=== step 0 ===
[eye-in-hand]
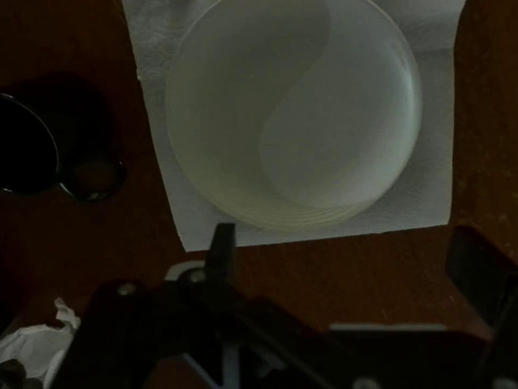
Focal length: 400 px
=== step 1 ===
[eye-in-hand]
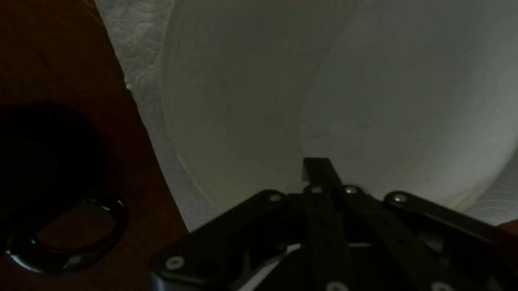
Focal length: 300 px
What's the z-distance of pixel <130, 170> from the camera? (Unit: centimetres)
22.6 cm
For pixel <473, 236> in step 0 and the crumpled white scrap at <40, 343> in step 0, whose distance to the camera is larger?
the crumpled white scrap at <40, 343> in step 0
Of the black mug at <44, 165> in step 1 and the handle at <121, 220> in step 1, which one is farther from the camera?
the handle
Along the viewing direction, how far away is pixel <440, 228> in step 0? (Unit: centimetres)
40.7 cm
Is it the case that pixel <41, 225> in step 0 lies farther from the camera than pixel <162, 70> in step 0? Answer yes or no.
yes
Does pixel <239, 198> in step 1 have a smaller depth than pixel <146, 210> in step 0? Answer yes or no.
yes
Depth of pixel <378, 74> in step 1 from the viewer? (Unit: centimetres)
19.5 cm
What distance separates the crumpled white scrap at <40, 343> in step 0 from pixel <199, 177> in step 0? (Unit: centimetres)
33.5 cm
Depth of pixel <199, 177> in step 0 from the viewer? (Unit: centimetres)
37.9 cm
